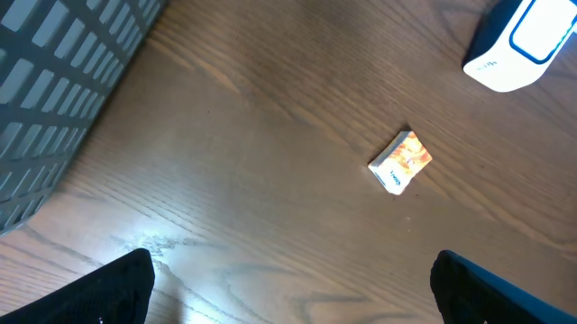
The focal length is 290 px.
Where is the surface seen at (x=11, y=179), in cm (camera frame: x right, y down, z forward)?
(-24.2, 1.5, 25.1)

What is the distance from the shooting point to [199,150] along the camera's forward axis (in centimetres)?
35.6

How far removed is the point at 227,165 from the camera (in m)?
0.364

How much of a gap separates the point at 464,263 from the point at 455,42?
45.9cm

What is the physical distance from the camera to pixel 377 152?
1.349 feet

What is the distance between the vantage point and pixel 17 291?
1.035 feet

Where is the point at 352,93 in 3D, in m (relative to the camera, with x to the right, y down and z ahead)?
(0.085, -0.095, 0.400)

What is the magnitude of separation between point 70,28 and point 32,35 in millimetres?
35

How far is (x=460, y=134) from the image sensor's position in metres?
0.443

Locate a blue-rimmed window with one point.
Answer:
[518, 45]

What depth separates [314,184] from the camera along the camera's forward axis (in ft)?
1.283

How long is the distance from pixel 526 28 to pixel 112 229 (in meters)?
0.571

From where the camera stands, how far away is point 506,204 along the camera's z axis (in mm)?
467

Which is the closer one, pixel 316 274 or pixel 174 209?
pixel 174 209

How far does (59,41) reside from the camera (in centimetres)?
22.6

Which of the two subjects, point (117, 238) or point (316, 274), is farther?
point (316, 274)

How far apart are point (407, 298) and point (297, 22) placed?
0.419 metres

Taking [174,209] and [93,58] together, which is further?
[174,209]
